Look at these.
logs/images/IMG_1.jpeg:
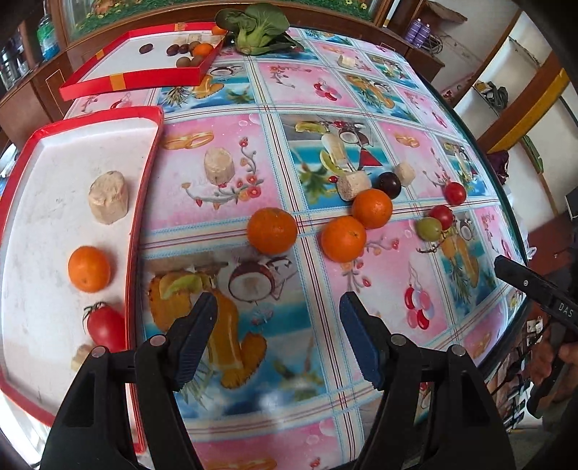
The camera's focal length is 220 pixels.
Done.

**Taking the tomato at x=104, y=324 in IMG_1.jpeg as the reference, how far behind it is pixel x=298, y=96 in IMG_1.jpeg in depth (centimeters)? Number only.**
15.0

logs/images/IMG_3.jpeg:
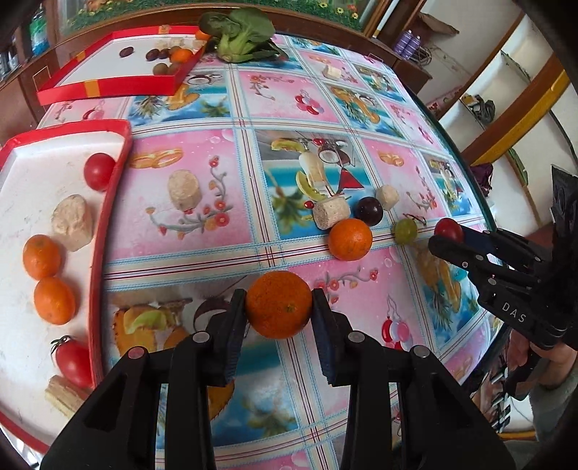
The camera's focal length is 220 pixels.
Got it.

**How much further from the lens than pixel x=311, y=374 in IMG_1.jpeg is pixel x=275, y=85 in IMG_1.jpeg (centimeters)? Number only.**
11.5

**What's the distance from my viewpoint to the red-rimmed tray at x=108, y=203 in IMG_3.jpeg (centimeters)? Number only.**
12.9

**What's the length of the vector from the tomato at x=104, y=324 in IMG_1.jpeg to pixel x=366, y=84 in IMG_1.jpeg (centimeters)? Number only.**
47.7

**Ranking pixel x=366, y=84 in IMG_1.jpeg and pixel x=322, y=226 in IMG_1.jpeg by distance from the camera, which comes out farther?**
pixel x=366, y=84 in IMG_1.jpeg

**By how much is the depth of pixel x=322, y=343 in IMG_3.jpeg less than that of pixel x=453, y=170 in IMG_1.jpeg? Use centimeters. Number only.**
18.6

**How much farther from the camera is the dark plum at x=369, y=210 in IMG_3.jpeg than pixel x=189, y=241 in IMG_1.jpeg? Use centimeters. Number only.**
2.7

